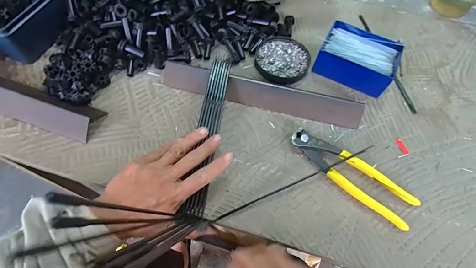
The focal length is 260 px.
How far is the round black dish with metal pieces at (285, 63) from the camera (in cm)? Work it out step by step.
Edges: (254, 60), (310, 60)
True size across the view ≈ 8.9 cm
Apparent size = 310 − 254 = 56 px
Distance = focal length × true size ÷ apparent size = 260 × 8.9 ÷ 56 = 41.3 cm
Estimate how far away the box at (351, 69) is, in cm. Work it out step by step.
Edges: (322, 43), (395, 73)
True size across the view ≈ 12.0 cm
Apparent size = √((395 − 322)² + (73 − 43)²) = 79 px
Distance = focal length × true size ÷ apparent size = 260 × 12.0 ÷ 79 = 39.5 cm
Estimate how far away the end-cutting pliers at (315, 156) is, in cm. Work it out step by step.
Edges: (300, 127), (416, 206)
True size across the view ≈ 17.5 cm
Apparent size = √((416 − 300)² + (206 − 127)²) = 140 px
Distance = focal length × true size ÷ apparent size = 260 × 17.5 ÷ 140 = 32.5 cm
